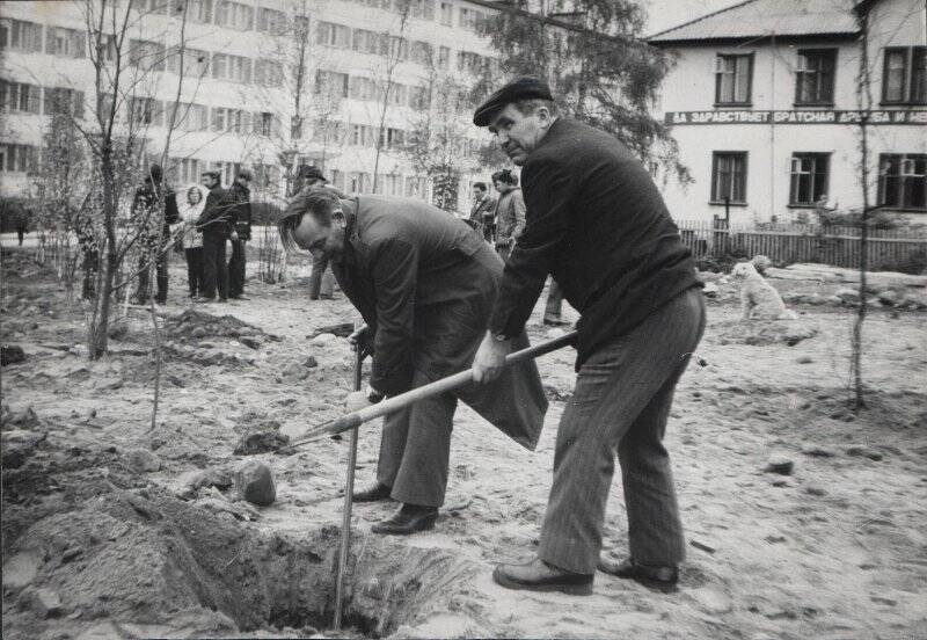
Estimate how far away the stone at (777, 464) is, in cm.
571.1
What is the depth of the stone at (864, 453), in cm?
620.3
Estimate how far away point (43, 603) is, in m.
3.14
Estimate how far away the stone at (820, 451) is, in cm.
622.7
